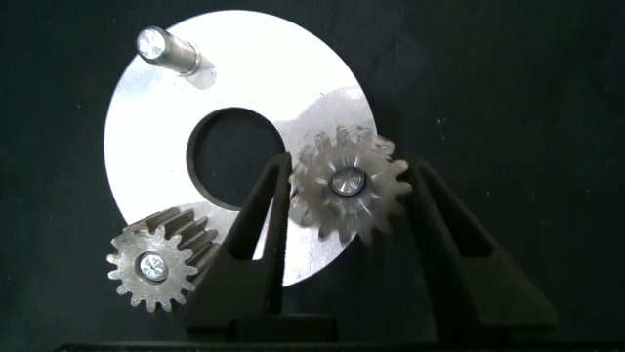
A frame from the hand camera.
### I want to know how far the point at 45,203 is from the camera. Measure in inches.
About 6.9 inches.

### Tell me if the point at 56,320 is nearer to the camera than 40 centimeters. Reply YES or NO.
YES.

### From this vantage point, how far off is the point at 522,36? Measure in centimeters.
About 14.2 centimeters.

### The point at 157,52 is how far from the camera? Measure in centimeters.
About 12.3 centimeters.

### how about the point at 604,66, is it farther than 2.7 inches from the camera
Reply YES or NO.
YES.

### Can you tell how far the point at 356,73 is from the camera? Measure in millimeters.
About 150 millimeters.

